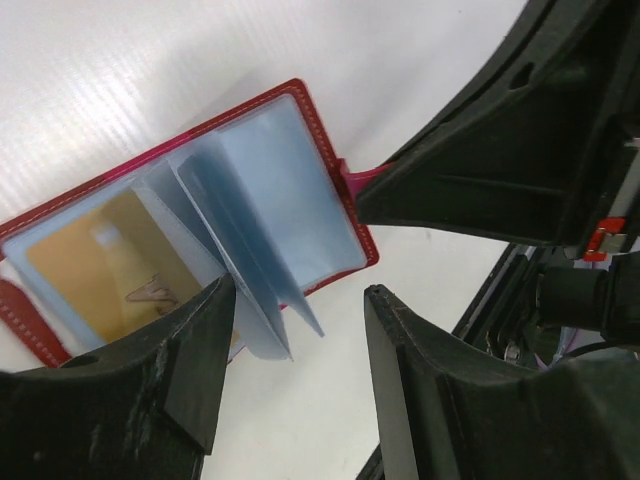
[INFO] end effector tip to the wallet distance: 4.4 centimetres
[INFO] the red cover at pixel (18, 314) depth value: 13.8 centimetres
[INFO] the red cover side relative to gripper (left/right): Left
